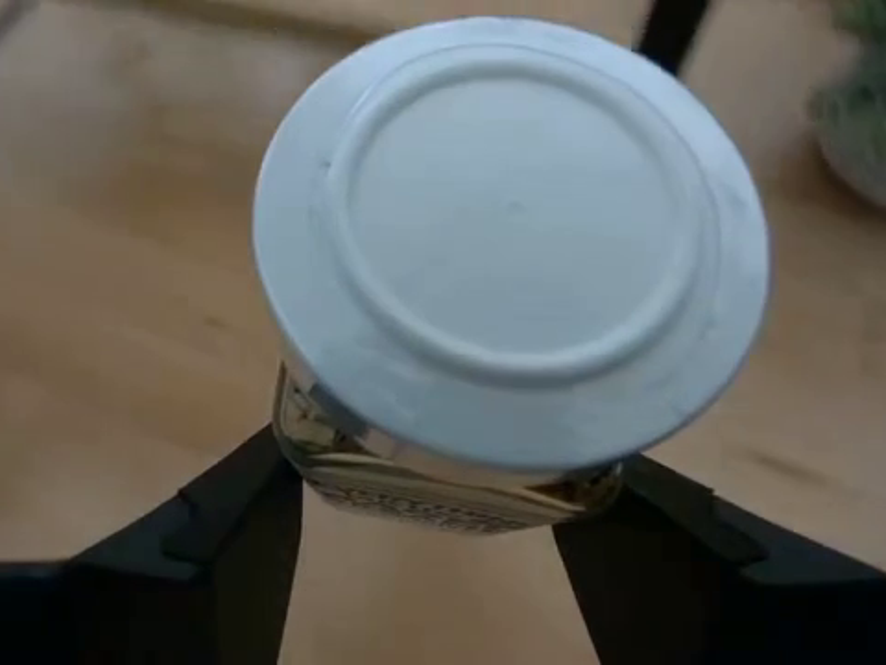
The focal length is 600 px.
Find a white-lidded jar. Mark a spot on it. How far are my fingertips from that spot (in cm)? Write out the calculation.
Where the fingertips would meet: at (428, 435), depth ≈ 10.9 cm
White-lidded jar: at (502, 259), depth ≈ 4.9 cm
Ahead = object depth - fingertip depth = 4.9 - 10.9 = -6.0 cm
Right of the fingertips ≈ 0.0 cm
Down from the fingertips ≈ -2.4 cm
Straight-line distance = sqrt(ahead^2 + right^2 + down^2) = sqrt((-6.0)^2 + 0.0^2 + (-2.4)^2) = 6.5 cm
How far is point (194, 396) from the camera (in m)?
0.27
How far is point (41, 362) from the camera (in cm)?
28.3
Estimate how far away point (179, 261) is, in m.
0.30
